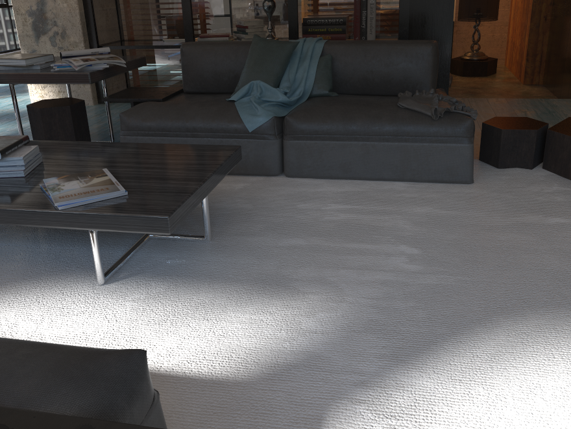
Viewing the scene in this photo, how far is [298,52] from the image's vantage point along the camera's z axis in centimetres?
355

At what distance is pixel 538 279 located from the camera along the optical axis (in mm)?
2107

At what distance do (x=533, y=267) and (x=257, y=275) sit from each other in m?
1.05

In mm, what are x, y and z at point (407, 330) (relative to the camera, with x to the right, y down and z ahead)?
(389, 368, 1837)

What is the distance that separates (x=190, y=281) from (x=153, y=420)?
3.20ft

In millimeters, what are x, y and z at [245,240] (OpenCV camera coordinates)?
(-173, 111, 2498)

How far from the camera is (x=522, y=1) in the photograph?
839cm

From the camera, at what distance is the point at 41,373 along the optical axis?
1.09m

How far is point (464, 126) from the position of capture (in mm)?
2979

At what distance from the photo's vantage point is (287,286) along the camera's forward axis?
7.00 feet

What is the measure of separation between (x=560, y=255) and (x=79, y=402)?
1914mm

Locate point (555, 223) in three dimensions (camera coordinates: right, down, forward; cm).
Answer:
(120, 4, 255)

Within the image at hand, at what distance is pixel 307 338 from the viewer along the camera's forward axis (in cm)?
181

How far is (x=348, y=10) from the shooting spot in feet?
17.4

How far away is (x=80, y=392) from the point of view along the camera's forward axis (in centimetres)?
106

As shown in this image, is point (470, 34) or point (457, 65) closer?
point (457, 65)

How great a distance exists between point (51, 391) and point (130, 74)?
17.7ft

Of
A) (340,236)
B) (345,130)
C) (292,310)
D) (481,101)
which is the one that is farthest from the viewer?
(481,101)

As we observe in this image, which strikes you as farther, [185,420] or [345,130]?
[345,130]

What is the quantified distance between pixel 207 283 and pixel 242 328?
340 mm

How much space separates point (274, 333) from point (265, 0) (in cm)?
381

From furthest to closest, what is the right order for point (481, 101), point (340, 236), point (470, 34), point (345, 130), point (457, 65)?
point (470, 34), point (457, 65), point (481, 101), point (345, 130), point (340, 236)

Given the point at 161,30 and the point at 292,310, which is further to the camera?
the point at 161,30
